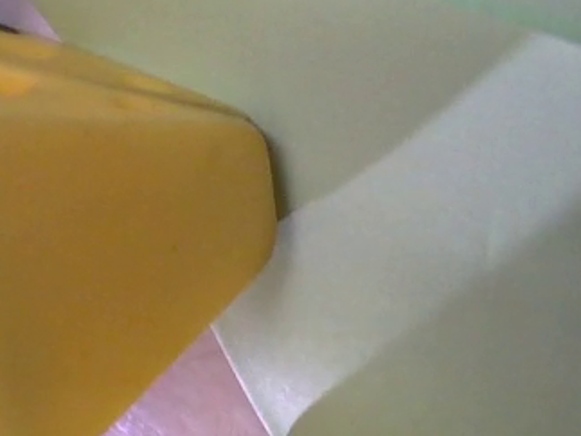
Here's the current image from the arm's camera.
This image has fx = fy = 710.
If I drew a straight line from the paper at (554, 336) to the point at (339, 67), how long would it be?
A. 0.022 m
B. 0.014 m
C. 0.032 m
C
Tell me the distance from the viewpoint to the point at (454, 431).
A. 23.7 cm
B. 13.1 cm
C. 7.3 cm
C
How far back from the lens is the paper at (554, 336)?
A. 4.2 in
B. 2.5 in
B
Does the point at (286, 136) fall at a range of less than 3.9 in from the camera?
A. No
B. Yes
B
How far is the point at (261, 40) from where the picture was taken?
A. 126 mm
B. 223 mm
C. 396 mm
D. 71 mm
D
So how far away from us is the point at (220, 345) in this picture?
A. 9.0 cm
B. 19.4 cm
A
